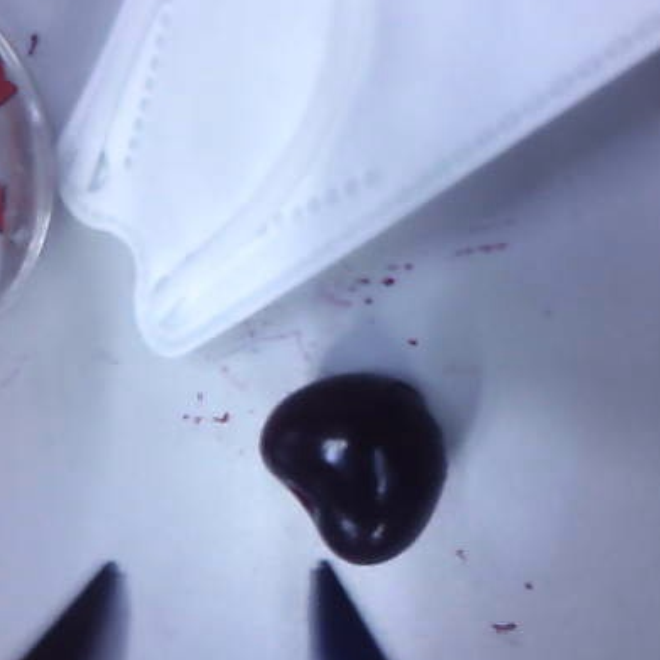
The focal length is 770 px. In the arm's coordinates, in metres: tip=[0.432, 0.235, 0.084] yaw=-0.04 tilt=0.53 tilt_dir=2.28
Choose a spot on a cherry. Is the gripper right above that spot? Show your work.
Cherry: pixel (357, 463)
Going straight down, the gripper lands at: (301, 476)
Offset right in the image ≈ 0.008 m
Offset up in the image ≈ 0.003 m
Image right, in the arm's axes = (cos(yaw), sin(yaw)) = (cos(-0.04), sin(-0.04)) = (0.999, -0.040)
Image up, in the arm's axes = (-sin(yaw), cos(yaw)) = (0.040, 0.999)
Move = offset right · image right + offset up · image up = 0.008 · (0.999, -0.040) + 0.003 · (0.040, 0.999) = (0.008, 0.003) m
Target = tip + move = (0.432, 0.235) + (0.008, 0.003) = (0.440, 0.238) m
Distance to move = √(0.008² + 0.003²) = 0.009 m
Lined up (within 0.02 m)? 0.009 < 0.02, so yes
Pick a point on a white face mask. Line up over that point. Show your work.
White face mask: pixel (416, 53)
Going straight down, the gripper lands at: (301, 476)
Offset right in the image ≈ 0.016 m
Offset up in the image ≈ 0.065 m
Image right, in the arm's axes = (cos(yaw), sin(yaw)) = (cos(-0.04), sin(-0.04)) = (0.999, -0.040)
Image up, in the arm's axes = (-sin(yaw), cos(yaw)) = (0.040, 0.999)
Move = offset right · image right + offset up · image up = 0.016 · (0.999, -0.040) + 0.065 · (0.040, 0.999) = (0.019, 0.064) m
Target = tip + move = (0.432, 0.235) + (0.019, 0.064) = (0.451, 0.299) m
Distance to move = √(0.019² + 0.064²) = 0.067 m
Lined up before the move (within 0.02 m)? 0.067 ≥ 0.02, so no
